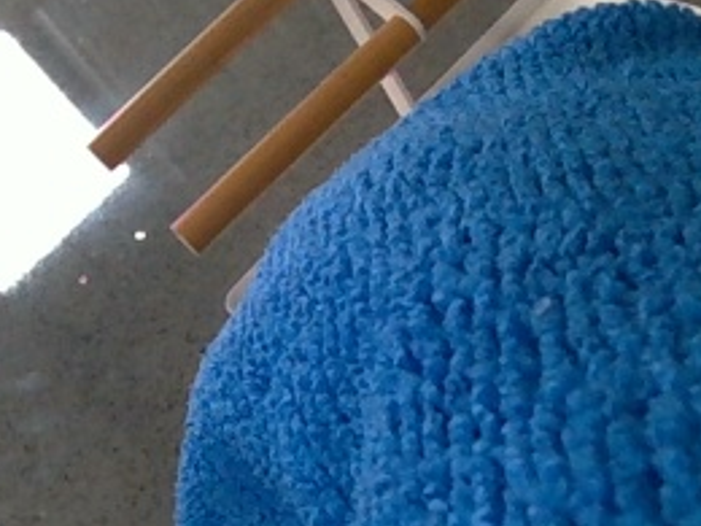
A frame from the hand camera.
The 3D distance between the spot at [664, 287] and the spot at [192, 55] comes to 14.3 in.
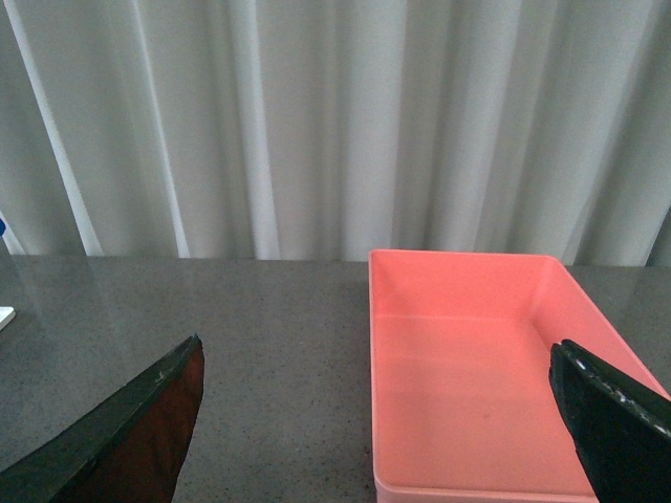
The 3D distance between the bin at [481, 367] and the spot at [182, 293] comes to 17.4 in.
